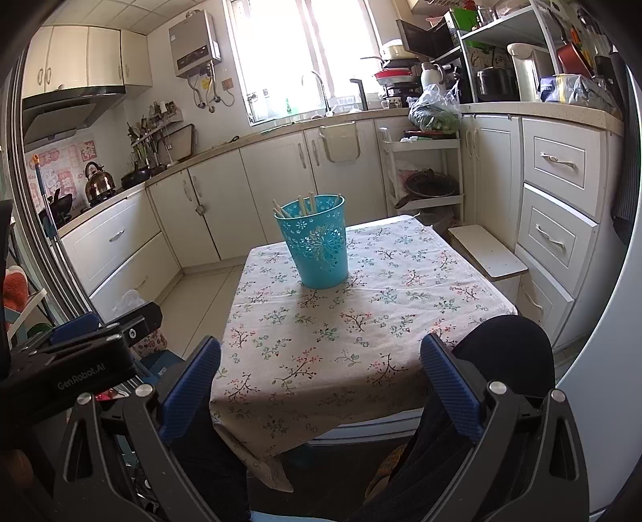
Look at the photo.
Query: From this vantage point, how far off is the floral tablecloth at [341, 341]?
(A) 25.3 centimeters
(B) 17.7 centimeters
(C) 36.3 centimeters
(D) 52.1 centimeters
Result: (C) 36.3 centimeters
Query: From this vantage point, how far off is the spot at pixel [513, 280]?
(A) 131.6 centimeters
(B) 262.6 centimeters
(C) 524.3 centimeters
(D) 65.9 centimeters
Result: (D) 65.9 centimeters
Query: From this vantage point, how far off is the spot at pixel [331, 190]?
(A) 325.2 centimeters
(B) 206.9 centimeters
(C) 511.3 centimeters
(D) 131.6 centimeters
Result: (D) 131.6 centimeters
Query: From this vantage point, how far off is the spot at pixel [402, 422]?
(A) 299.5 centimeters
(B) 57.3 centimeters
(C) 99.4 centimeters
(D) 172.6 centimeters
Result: (B) 57.3 centimeters
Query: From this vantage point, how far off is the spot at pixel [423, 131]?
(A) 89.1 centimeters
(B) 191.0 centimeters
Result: (A) 89.1 centimeters
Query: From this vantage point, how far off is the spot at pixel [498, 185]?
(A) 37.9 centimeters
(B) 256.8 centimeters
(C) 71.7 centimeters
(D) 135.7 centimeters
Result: (C) 71.7 centimeters
